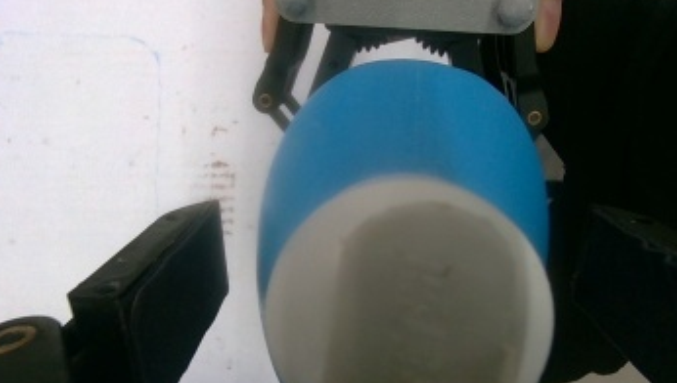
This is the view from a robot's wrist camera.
In three-dimensional space, how far apart are the white cap located at <411, 311> and the point at <237, 319>?
Options: 15.8 inches | 34.1 inches

15.8 inches

Along the optical axis, what's the offset from the white cap located at <411, 311> to the point at <120, 145>?
Options: 14.4 inches | 88.0 inches | 48.2 inches | 26.4 inches

14.4 inches

Work out how far the point at <599, 124> is from the camera's viewpoint.
Options: 32.9 inches | 17.8 inches | 61.1 inches

17.8 inches

